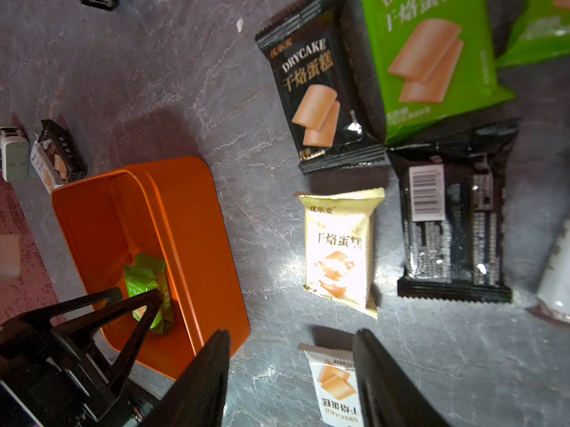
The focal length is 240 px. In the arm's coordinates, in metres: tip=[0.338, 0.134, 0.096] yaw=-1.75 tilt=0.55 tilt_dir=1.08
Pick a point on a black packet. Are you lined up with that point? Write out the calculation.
Black packet: pixel (324, 99)
Going straight down, the gripper lands at: (346, 263)
Error right in the picture ≈ -0.019 m
Error up in the picture ≈ 0.091 m
Picture right, in the arm's axes = (cos(yaw), sin(yaw)) = (cos(-1.75), sin(-1.75)) = (-0.178, -0.984)
Picture up, in the arm's axes = (-sin(yaw), cos(yaw)) = (0.984, -0.178)
Move = error right × picture right + error up × picture up = -0.019 × (-0.178, -0.984) + 0.091 × (0.984, -0.178) = (0.093, 0.002) m
Target = tip + move = (0.338, 0.134) + (0.093, 0.002) = (0.431, 0.136) m
Distance to move = √(0.093² + 0.002²) = 0.093 m
Lined up (within 0.02 m)? 0.093 ≥ 0.02, so no
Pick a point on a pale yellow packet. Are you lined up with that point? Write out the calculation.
Pale yellow packet: pixel (340, 251)
Going straight down, the gripper lands at: (346, 263)
Error right in the picture ≈ -0.005 m
Error up in the picture ≈ 0.007 m
Picture right, in the arm's axes = (cos(yaw), sin(yaw)) = (cos(-1.75), sin(-1.75)) = (-0.178, -0.984)
Picture up, in the arm's axes = (-sin(yaw), cos(yaw)) = (0.984, -0.178)
Move = error right × picture right + error up × picture up = -0.005 × (-0.178, -0.984) + 0.007 × (0.984, -0.178) = (0.008, 0.004) m
Target = tip + move = (0.338, 0.134) + (0.008, 0.004) = (0.346, 0.138) m
Distance to move = √(0.008² + 0.004²) = 0.009 m
Lined up (within 0.02 m)? 0.009 < 0.02, so yes
